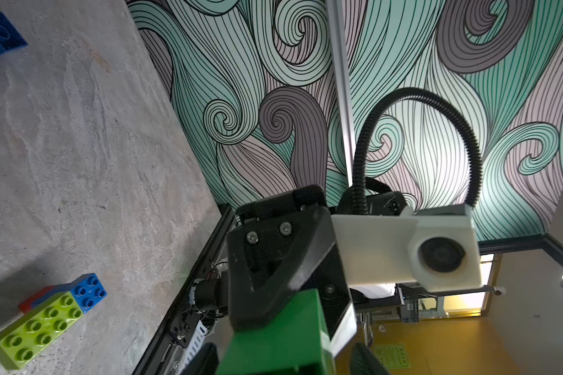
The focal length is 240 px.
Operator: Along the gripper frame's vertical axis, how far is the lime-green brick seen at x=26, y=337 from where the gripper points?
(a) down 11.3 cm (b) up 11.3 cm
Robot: a
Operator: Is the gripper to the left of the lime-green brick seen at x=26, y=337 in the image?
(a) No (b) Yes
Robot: a
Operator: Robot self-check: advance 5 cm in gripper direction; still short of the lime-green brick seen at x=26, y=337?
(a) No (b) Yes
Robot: b
